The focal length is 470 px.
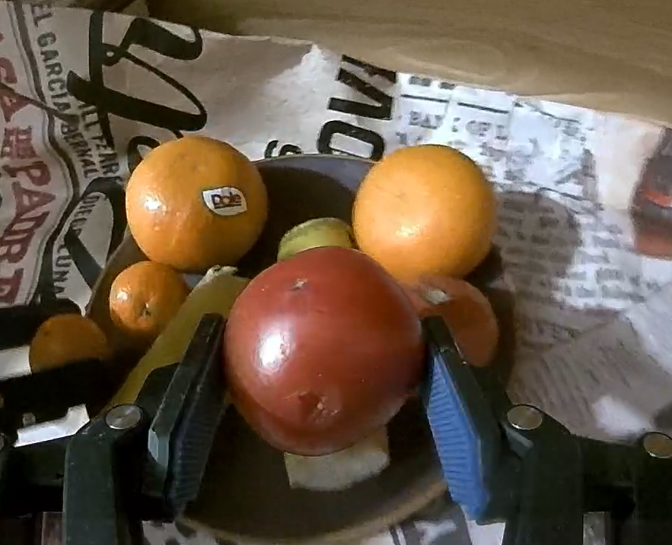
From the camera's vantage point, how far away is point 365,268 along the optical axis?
103mm

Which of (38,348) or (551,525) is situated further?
(38,348)

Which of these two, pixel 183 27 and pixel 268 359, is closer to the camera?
pixel 268 359

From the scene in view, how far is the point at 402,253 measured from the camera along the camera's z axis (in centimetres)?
18.5

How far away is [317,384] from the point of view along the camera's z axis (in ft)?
0.303

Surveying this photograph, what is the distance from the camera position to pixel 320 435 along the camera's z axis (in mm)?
97

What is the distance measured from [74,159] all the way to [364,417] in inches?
10.52

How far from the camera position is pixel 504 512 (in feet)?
0.216

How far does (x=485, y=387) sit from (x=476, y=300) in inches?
3.03

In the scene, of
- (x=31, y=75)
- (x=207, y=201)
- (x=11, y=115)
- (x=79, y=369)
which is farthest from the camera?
(x=11, y=115)

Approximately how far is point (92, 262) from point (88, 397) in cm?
12.5

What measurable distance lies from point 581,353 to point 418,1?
0.205 m

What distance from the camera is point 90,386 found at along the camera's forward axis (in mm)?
144

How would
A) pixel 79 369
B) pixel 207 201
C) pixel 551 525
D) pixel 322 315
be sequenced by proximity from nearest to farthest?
pixel 551 525 < pixel 322 315 < pixel 79 369 < pixel 207 201

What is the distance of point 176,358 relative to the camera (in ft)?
0.525

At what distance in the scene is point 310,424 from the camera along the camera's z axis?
0.095 m

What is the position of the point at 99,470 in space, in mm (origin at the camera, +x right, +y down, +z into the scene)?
(-37, 33, 64)

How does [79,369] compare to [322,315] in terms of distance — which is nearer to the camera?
[322,315]

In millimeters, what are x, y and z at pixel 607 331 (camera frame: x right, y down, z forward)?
(130, 32, 198)

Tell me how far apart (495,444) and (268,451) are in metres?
0.118

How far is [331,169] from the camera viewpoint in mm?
251

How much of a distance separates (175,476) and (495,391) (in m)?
0.062

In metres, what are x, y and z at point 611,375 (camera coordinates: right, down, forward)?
(0.122, 0.050, 0.181)
